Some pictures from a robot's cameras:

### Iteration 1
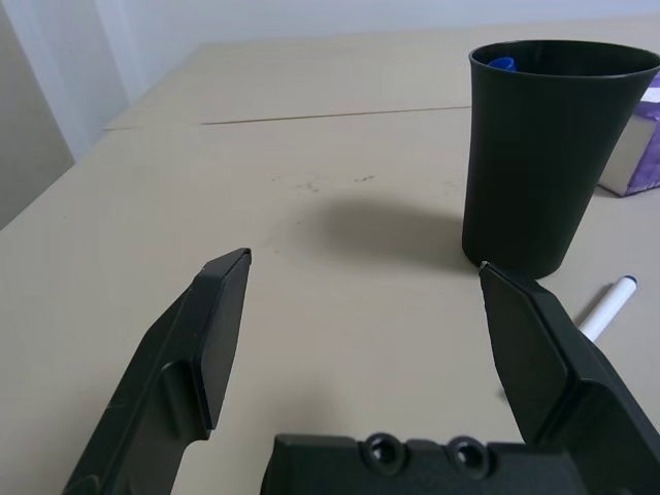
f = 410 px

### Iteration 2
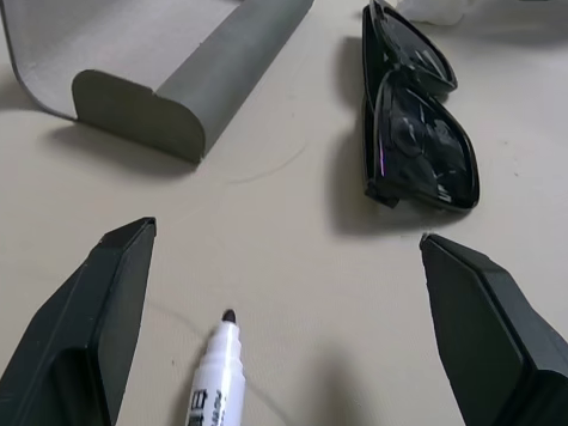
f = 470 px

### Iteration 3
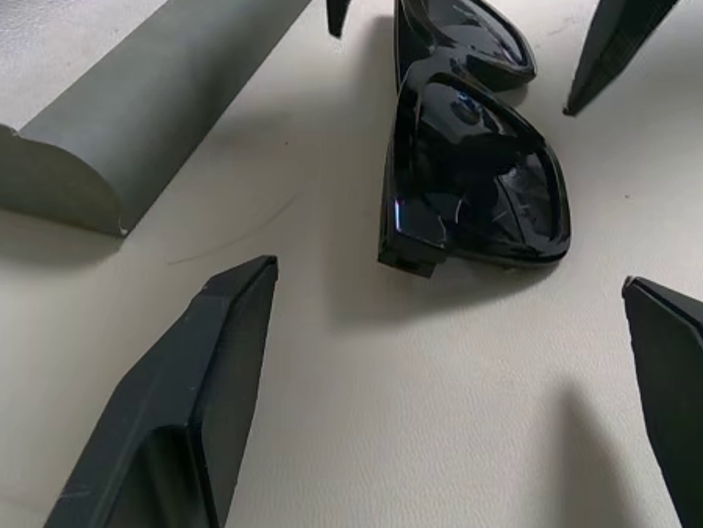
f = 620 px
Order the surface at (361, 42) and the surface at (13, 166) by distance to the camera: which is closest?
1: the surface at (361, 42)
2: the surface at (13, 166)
2
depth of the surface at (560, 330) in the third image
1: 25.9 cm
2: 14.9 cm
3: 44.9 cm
2
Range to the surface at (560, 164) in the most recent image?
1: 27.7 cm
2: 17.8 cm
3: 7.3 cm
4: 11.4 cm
2
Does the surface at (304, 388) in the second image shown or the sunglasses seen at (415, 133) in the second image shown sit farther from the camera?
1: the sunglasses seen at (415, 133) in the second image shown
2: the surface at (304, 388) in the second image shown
1
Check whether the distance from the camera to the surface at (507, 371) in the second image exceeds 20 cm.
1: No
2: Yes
1
